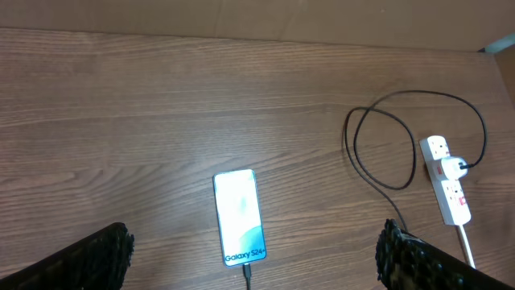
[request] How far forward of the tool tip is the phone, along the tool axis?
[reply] 273 millimeters
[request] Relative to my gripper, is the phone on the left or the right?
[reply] Left
